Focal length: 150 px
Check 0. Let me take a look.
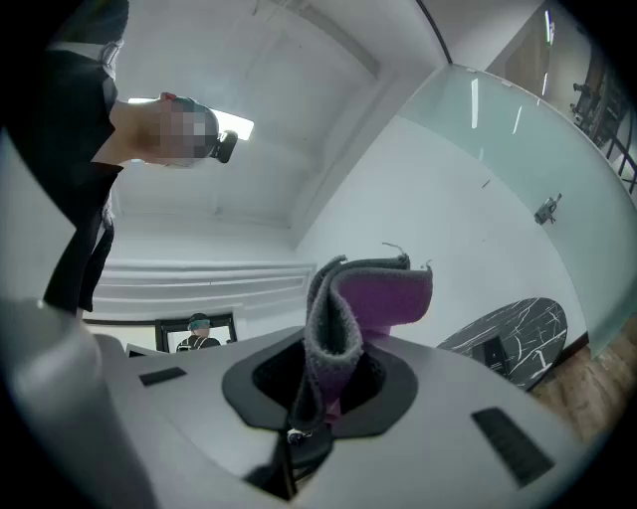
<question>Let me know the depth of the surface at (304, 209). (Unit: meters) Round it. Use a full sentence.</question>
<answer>From the viewpoint of this photo, the surface at (304, 209) is 2.2 m away.</answer>
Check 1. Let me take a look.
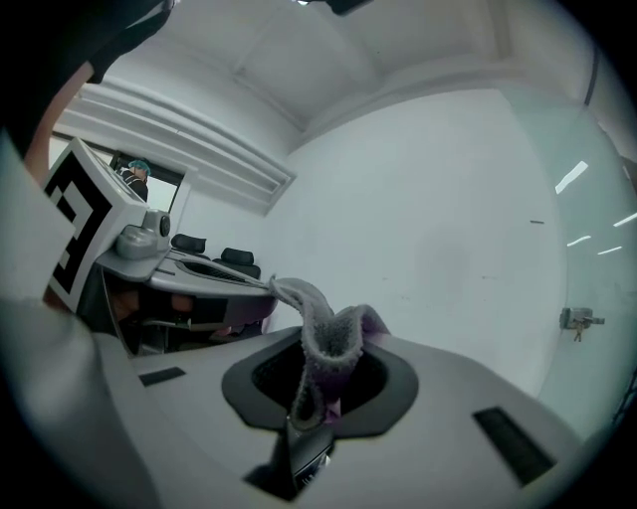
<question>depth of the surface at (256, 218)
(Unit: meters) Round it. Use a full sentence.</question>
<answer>Judging by eye, the surface at (256, 218) is 1.7 m from the camera.</answer>
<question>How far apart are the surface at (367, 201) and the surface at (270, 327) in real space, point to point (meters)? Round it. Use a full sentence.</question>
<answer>The actual distance between the surface at (367, 201) and the surface at (270, 327) is close to 1.4 m.</answer>
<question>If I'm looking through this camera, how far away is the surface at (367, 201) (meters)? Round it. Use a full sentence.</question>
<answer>The distance between the lens and the surface at (367, 201) is 0.9 m.</answer>
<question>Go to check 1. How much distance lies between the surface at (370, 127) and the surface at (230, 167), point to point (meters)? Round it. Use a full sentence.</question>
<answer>The estimated distance from the surface at (230, 167) to the surface at (370, 127) is 1.5 m.</answer>
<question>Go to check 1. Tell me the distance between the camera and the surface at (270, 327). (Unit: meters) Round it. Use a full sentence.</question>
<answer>The surface at (270, 327) has a depth from the camera of 1.3 m.</answer>
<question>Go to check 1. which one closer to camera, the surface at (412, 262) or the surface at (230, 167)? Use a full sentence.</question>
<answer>Between the surface at (412, 262) and the surface at (230, 167), the one more in the foreground is the surface at (412, 262).</answer>
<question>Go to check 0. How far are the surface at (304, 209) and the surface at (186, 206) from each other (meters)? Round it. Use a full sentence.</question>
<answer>The segment joining the surface at (304, 209) and the surface at (186, 206) has a length of 1.6 m.</answer>
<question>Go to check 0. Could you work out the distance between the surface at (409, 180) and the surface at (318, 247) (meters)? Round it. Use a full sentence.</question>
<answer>Measured in 3D, the distance from the surface at (409, 180) to the surface at (318, 247) is 1.3 m.</answer>
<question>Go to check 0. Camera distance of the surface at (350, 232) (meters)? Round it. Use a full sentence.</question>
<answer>Along the camera's viewing axis, the surface at (350, 232) is 1.5 m out.</answer>
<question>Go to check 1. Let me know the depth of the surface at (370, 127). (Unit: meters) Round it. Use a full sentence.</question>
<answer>The distance between the lens and the surface at (370, 127) is 1.0 m.</answer>
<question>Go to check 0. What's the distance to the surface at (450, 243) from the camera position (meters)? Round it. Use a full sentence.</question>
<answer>The depth of the surface at (450, 243) is 0.9 m.</answer>
